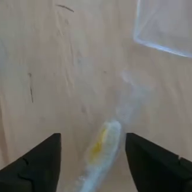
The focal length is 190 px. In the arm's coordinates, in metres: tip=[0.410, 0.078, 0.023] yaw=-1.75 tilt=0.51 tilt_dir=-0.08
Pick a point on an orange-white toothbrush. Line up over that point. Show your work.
Orange-white toothbrush: pixel (99, 147)
Where the gripper would land: (92, 139)
Gap right in the image ≈ 0.005 m
Gap up in the image ≈ -0.005 m
Image right, in the arm's axes = (cos(yaw), sin(yaw)) = (cos(-1.75), sin(-1.75)) = (-0.178, -0.984)
Image up, in the arm's axes = (-sin(yaw), cos(yaw)) = (0.984, -0.178)
Move = gap right × image right + gap up × image up = 0.005 × (-0.178, -0.984) + (-0.005) × (0.984, -0.178) = (-0.006, -0.004) m
New position = tip + move = (0.410, 0.078) + (-0.006, -0.004) = (0.404, 0.074) m
Distance to move = √((-0.006)² + (-0.004)²) = 0.007 m
Lined up before moving (within 0.02 m)? 0.007 < 0.02, so yes
